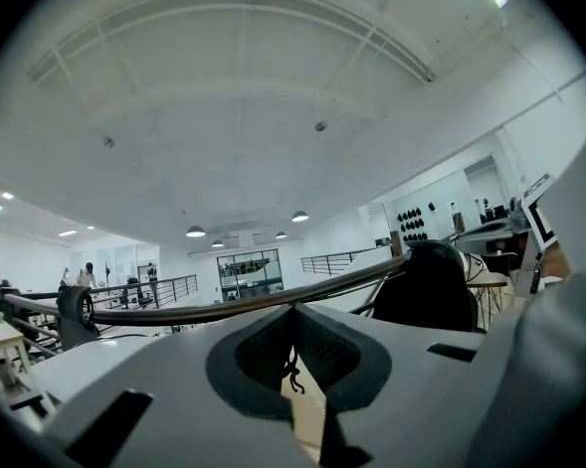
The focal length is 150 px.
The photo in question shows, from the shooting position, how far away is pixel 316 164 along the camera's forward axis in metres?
3.70

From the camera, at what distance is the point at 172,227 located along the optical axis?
4.20 meters

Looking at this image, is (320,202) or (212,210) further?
(320,202)

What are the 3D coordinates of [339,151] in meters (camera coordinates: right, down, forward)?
(1.166, -2.049, 3.366)

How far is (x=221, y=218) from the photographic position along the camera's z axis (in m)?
5.19

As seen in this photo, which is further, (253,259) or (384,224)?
(253,259)

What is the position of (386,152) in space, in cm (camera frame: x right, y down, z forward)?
(190.1, -164.7, 254.2)

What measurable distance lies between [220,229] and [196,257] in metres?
2.20

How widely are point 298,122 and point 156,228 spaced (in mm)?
4807

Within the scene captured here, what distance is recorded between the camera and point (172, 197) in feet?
10.66

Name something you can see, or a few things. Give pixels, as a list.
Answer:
- drawstring [293,373]

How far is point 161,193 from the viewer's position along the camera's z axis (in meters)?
2.94

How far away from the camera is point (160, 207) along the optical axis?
10.670 feet

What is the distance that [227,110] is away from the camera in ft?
6.13

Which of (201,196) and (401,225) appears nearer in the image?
(201,196)

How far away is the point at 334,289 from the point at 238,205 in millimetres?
4625

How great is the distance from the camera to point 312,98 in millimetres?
1949

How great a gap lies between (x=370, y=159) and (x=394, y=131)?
0.79 metres
